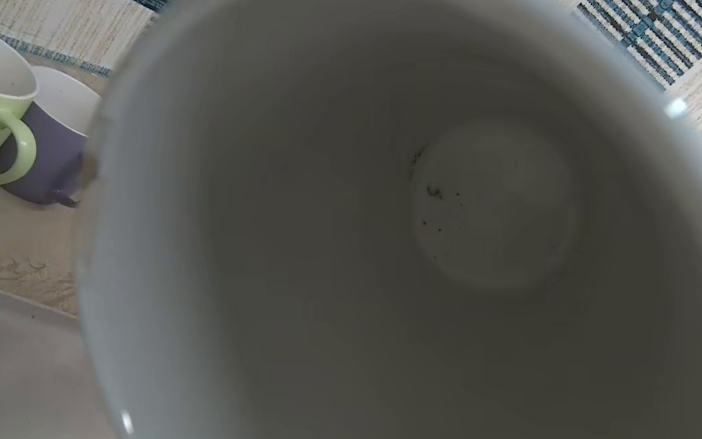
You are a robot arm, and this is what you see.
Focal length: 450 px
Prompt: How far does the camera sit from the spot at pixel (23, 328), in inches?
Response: 13.3 in from the camera.

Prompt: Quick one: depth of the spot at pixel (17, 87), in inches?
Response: About 15.0 in.

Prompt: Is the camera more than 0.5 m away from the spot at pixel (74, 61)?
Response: yes

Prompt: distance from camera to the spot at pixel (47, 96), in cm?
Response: About 44.3 cm from the camera.

